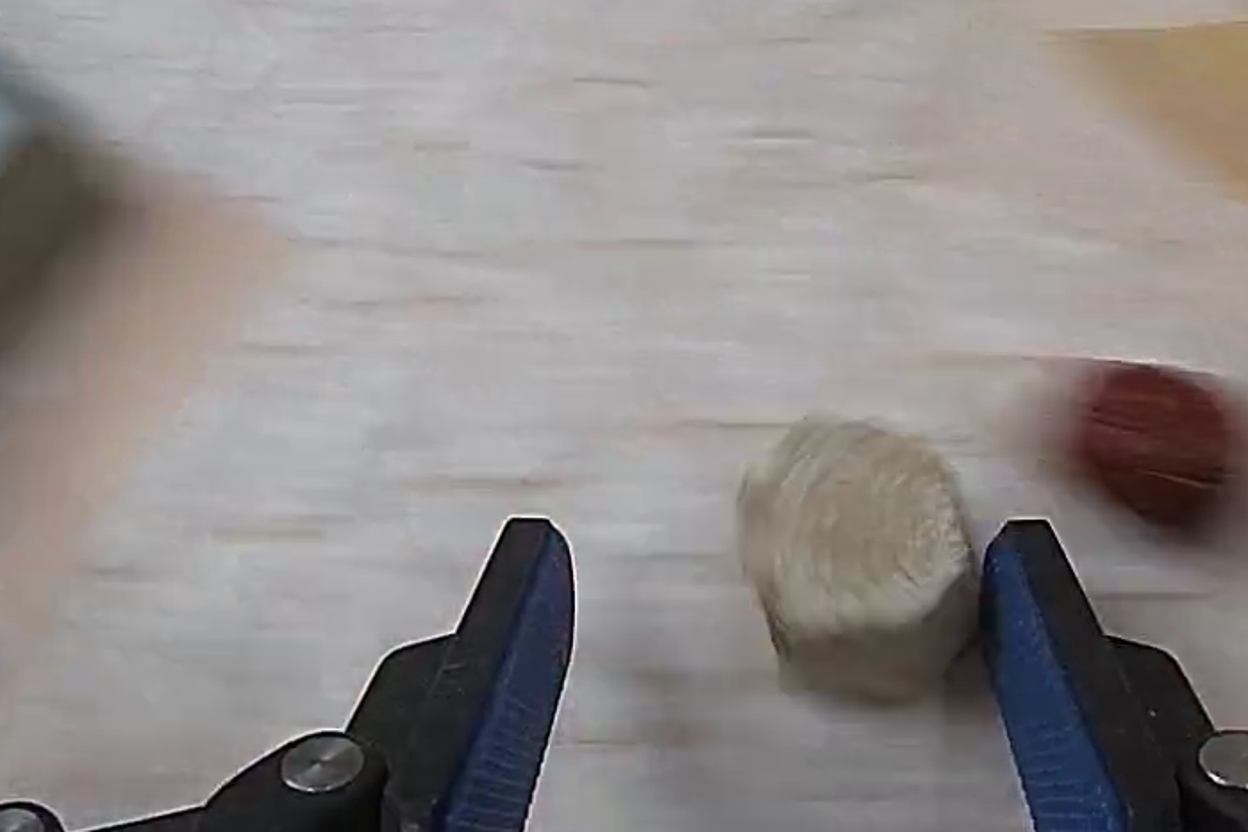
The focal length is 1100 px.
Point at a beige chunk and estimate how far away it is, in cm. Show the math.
Position in the image: (854, 532)
Endpoints: (856, 422), (856, 697)
Size in the image = 697 - 422 = 275 px
True size ≈ 3.3 cm
Depth = focal length * true size / size in the image = 1100 * 3.3 / 275 = 13.2 cm
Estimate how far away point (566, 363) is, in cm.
16.2
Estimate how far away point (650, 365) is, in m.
0.159
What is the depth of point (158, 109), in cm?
22.9
